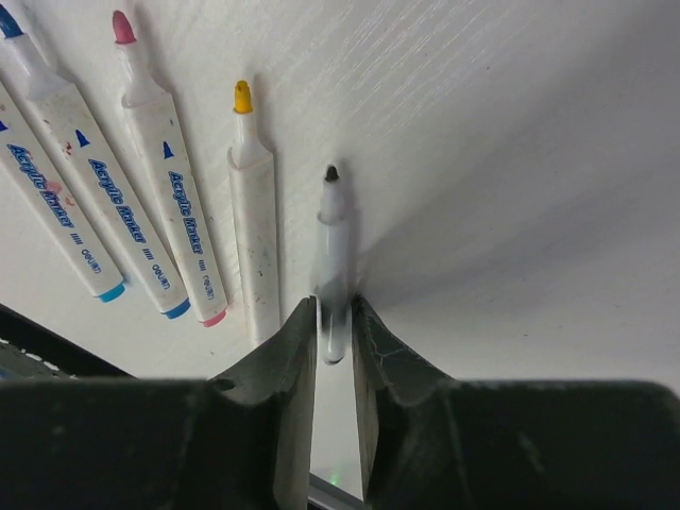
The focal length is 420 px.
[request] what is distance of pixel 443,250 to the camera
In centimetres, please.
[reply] Approx. 12.2 cm.
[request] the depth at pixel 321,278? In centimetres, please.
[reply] Approx. 14.0 cm.
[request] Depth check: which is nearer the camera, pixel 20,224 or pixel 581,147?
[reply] Pixel 581,147.
